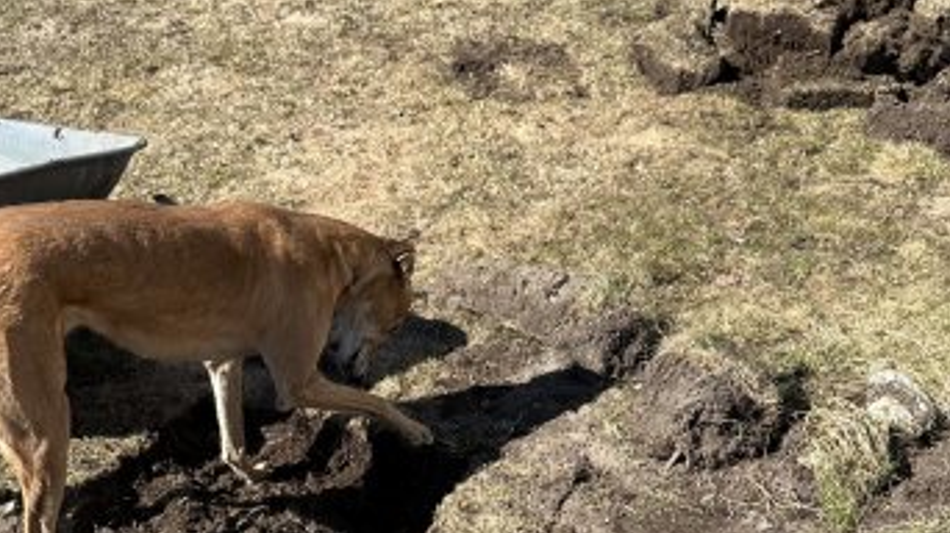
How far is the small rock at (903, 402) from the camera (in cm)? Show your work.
Edges: (867, 378), (933, 434)
True size ≈ 29.8 cm
Size in the image = √((933 - 867)² + (434 - 378)²) = 87 px
Focal length ≈ 1300 px
Depth = focal length × true size / size in the image = 1300 × 29.8 / 87 = 445.3 cm
